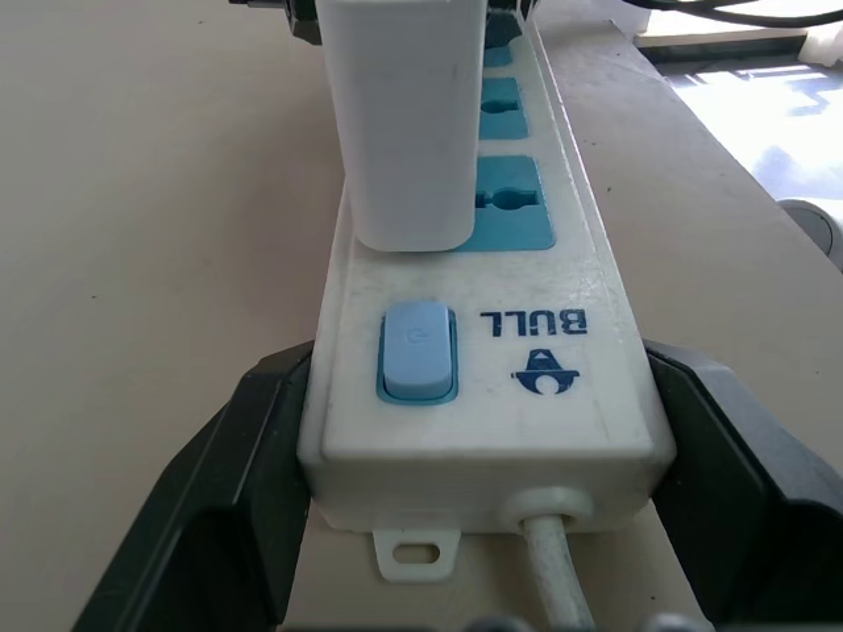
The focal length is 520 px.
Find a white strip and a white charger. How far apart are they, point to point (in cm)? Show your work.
White strip: at (488, 394), depth: about 8.4 cm
White charger: at (401, 119), depth: about 8.2 cm
Gap in the image plane: about 4.6 cm
Depth gap = 8.4 - 8.2 = 0.2 cm
Distance = sqrt(gap in the image plane^2 + depth gap^2) = sqrt(4.6^2 + 0.2^2) = 4.6 cm
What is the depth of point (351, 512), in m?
0.089
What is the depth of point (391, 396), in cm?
8.3
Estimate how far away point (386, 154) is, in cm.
8.8
